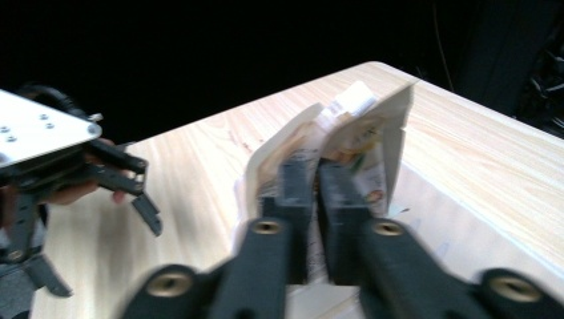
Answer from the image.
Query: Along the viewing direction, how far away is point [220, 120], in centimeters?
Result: 48.8 cm
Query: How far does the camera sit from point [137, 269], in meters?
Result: 0.287 m
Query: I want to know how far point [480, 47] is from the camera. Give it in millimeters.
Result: 1121 mm
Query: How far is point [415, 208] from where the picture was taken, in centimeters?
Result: 22.9 cm
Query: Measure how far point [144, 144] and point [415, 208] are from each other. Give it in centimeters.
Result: 40.8 cm
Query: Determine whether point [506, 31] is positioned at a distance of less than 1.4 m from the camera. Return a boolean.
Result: True
